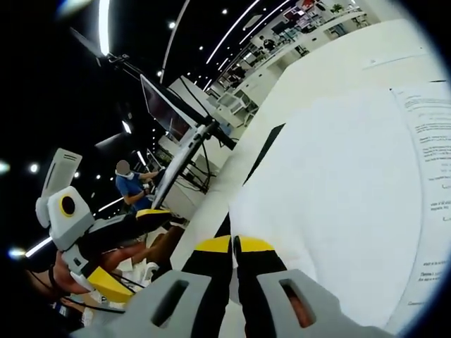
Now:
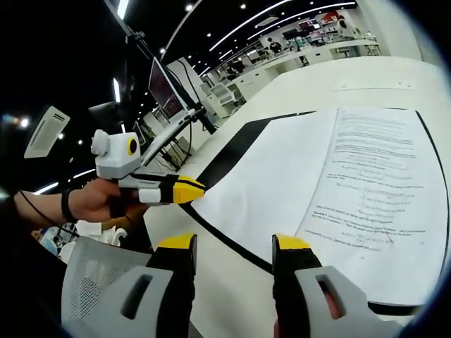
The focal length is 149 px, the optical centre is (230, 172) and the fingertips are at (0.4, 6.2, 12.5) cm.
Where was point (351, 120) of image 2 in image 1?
[418, 105]
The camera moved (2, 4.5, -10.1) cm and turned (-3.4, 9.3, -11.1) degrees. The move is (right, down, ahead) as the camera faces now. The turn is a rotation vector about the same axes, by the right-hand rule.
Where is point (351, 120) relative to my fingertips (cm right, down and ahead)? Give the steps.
In image 1: (418, 105)
Lens distortion: too large to triangulate
Depth ~ 18.1 cm
Right of the camera ~ 20.5 cm
Down from the camera ~ -8.8 cm
Offset = (right, down, depth) - fingertips = (20.5, -8.8, 18.1) - (0.4, 6.2, 12.5) = (20.1, -15.0, 5.6) cm
If I closed now, would that point be between the fingertips? no
